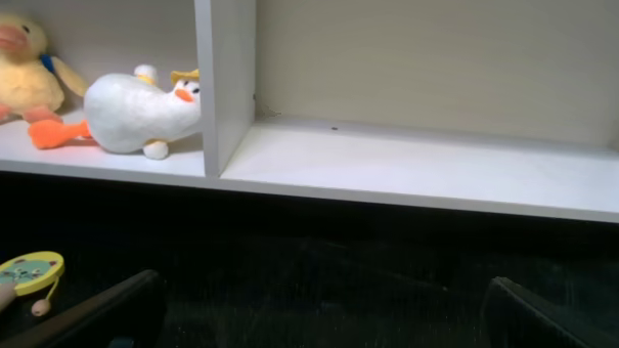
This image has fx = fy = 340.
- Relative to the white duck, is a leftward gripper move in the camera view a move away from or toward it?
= toward
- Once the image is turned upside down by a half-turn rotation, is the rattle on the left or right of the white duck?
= right
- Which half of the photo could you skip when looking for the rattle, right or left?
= right
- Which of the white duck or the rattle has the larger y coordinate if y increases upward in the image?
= the white duck
